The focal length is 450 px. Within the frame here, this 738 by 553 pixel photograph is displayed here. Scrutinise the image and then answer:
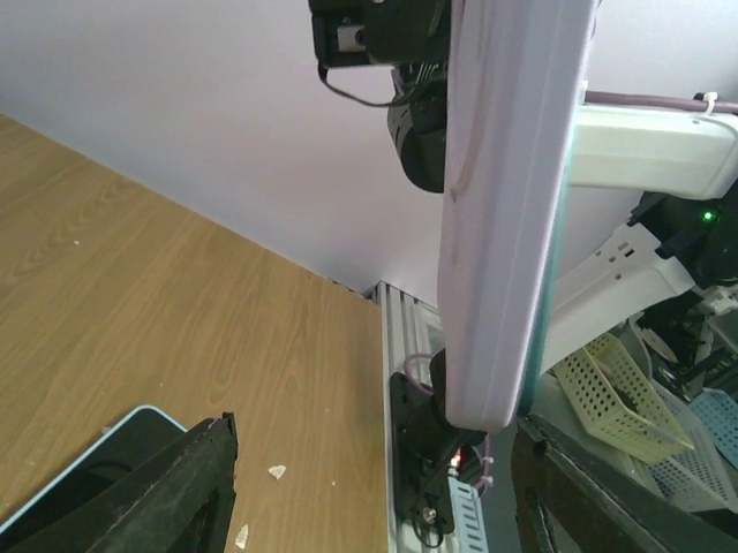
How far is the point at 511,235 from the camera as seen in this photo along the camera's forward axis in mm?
71

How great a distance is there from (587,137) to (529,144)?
271 millimetres

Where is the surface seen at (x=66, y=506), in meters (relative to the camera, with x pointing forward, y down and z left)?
(0.299, 0.151, 0.201)

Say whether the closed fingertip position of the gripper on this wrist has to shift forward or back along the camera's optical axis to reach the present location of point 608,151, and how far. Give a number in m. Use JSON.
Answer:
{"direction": "forward", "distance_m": 0.208}

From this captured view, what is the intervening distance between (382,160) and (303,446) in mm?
408

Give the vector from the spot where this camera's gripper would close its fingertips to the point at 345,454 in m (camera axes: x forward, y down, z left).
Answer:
(0.378, 0.148, 0.024)

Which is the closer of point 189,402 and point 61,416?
point 61,416

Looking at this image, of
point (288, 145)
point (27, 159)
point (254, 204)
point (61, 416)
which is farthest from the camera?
point (254, 204)

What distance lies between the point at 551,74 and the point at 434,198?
64.4 centimetres

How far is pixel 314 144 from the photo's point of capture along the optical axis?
0.644m

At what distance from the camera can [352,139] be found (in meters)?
0.641

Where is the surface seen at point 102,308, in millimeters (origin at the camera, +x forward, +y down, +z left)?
(437, 26, 258)

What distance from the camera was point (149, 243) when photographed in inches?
21.16

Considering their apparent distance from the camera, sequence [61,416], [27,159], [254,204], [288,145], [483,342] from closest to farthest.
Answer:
[483,342], [61,416], [27,159], [288,145], [254,204]

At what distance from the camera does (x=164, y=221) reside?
580mm

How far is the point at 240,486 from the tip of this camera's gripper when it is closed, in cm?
34.1

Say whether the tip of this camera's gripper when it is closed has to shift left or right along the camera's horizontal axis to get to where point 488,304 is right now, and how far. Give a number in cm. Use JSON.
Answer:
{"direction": "right", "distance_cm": 2.0}

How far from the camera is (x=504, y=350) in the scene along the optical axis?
0.078 meters

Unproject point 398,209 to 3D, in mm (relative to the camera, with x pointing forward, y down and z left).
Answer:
(705, -112, -48)

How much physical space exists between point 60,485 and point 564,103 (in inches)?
14.82

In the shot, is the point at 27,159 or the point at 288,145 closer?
the point at 27,159

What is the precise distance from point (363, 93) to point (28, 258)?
43.1cm

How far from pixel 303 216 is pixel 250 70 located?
0.218m

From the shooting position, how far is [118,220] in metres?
0.535

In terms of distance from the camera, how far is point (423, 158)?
0.912ft

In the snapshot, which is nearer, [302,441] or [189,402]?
[189,402]

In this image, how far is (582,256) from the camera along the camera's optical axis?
75.1 cm
